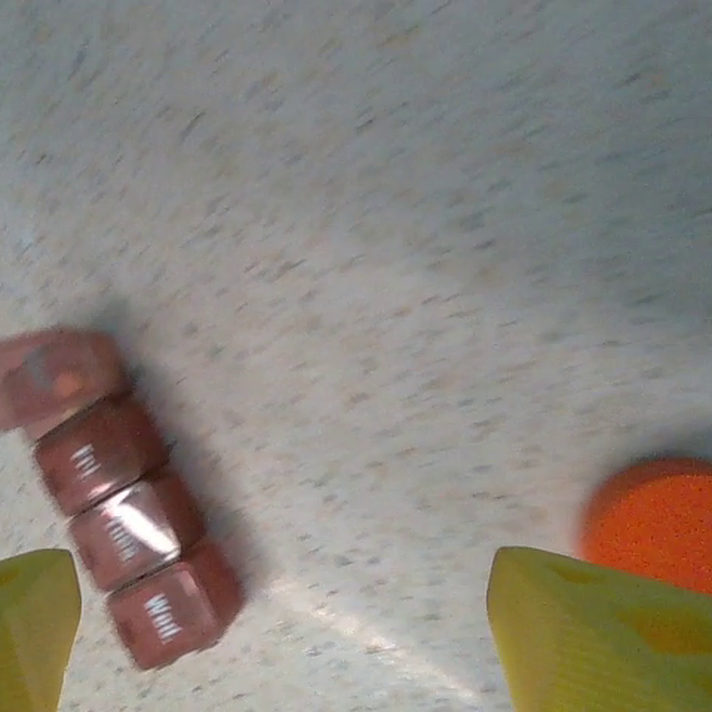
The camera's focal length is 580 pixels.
the round orange screw cap lateral side: right
the round orange screw cap observed depth: 5.6 inches
